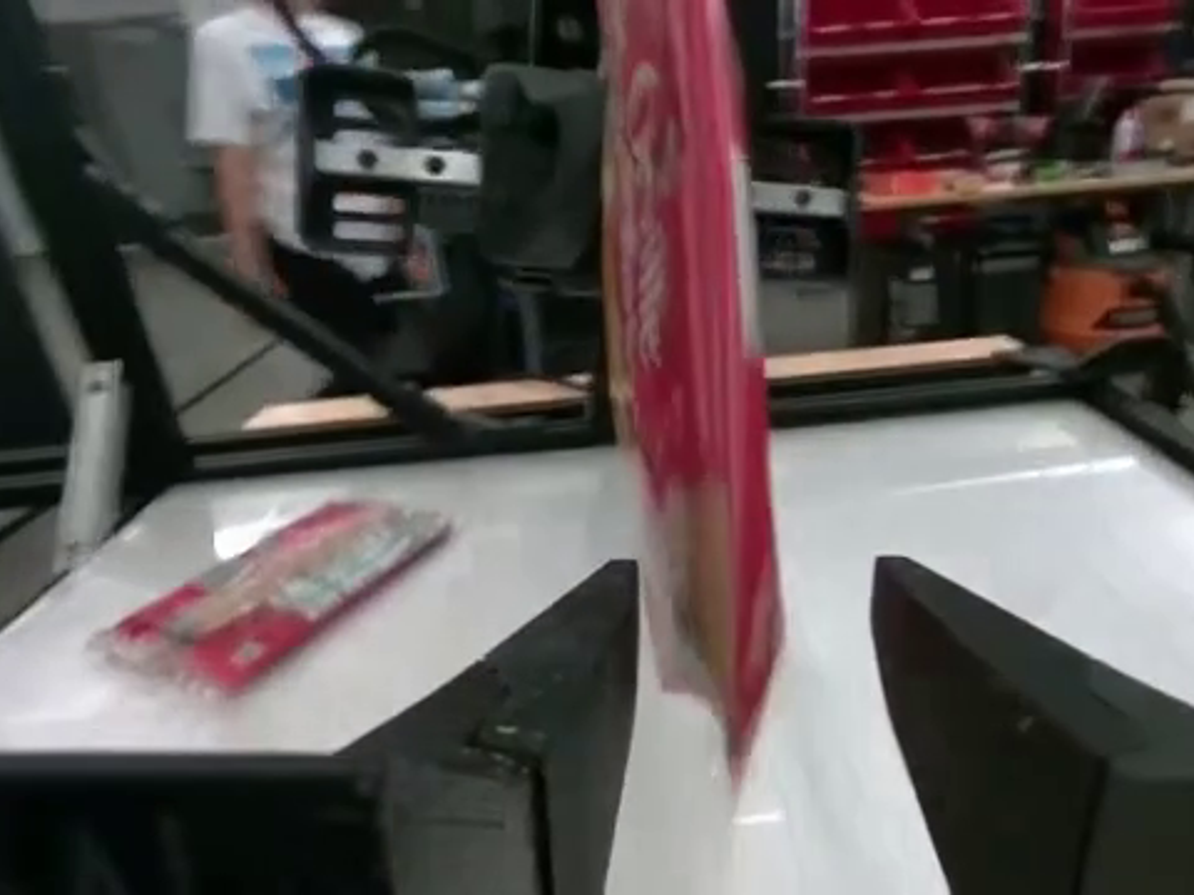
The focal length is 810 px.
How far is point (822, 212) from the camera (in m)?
0.27
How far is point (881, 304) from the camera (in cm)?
283.6
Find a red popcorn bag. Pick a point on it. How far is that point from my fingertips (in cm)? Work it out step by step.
Where the fingertips would meet: pixel (753, 592), depth ≈ 10.9 cm
Red popcorn bag: pixel (215, 632), depth ≈ 40.5 cm
Ahead = object depth − fingertip depth = 40.5 − 10.9 = 29.6 cm
Right of the fingertips ≈ -24.3 cm
Down from the fingertips ≈ 7.1 cm
Distance = √(ahead² + right² + down²) = √(29.6² + (-24.3)² + 7.1²) = 38.9 cm
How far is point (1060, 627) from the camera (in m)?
0.38
